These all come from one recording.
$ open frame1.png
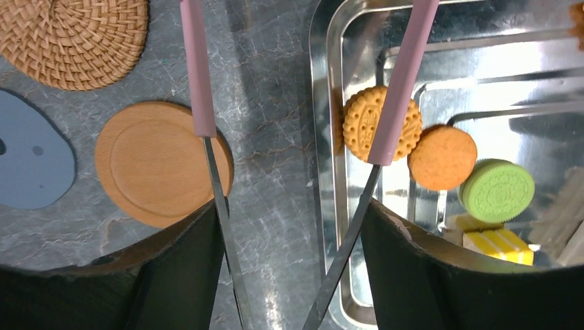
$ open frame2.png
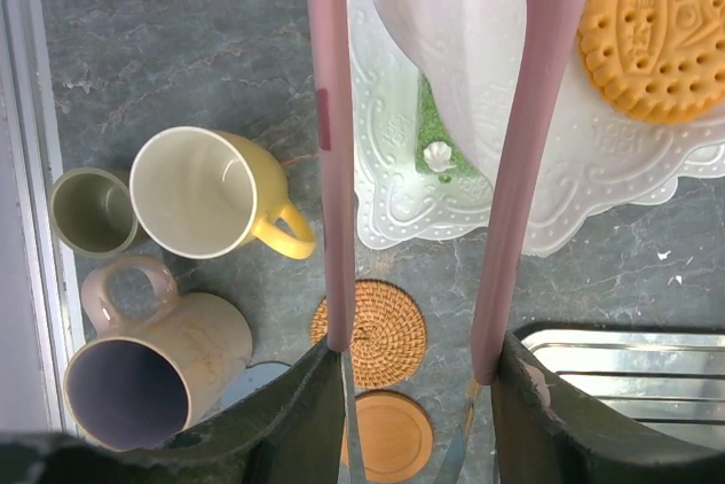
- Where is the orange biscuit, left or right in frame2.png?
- right
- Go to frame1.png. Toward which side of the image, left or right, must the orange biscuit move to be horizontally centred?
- left
